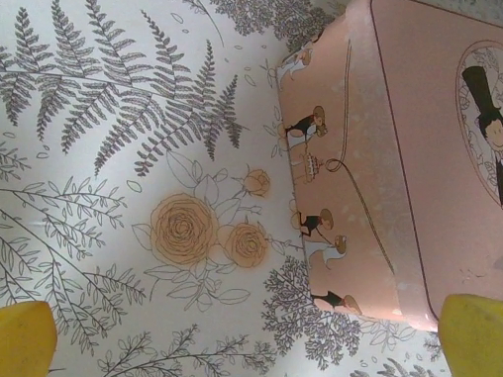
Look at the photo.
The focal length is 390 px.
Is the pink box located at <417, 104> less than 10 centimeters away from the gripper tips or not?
no
